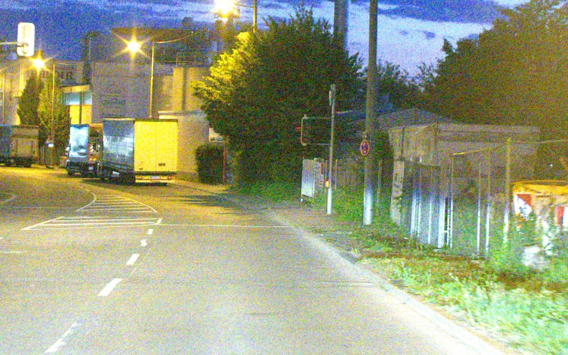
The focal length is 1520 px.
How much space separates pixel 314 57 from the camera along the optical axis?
2564 inches

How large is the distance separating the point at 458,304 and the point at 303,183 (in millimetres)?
48329

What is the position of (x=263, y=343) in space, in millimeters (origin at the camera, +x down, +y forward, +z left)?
(1495, 13739, 184)

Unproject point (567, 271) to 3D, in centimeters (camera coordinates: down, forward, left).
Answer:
(111, 1810, -337)

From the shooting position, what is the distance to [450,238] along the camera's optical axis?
97.7ft

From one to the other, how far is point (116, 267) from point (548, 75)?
141 ft

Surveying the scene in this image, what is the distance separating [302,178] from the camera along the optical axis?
64994mm

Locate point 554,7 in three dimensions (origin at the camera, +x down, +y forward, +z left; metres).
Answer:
(-8.15, 74.06, -13.07)

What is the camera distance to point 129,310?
1672 cm

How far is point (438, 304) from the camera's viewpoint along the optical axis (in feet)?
55.4

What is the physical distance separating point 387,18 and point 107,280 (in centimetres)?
2146

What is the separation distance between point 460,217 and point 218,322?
14.3m

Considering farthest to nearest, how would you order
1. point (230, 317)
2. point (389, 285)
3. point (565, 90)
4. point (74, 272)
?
point (565, 90), point (74, 272), point (389, 285), point (230, 317)

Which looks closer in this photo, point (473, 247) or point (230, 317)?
point (230, 317)

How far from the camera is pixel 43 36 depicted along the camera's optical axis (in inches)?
1965

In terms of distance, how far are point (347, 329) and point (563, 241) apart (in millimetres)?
6444

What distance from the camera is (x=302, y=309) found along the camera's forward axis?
1733 centimetres

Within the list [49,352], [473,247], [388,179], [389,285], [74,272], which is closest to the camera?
[49,352]

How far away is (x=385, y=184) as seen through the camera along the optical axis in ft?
135

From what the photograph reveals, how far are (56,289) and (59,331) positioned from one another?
193 inches

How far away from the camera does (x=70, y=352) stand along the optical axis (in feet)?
41.2

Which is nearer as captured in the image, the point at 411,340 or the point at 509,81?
the point at 411,340

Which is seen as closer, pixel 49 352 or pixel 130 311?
pixel 49 352
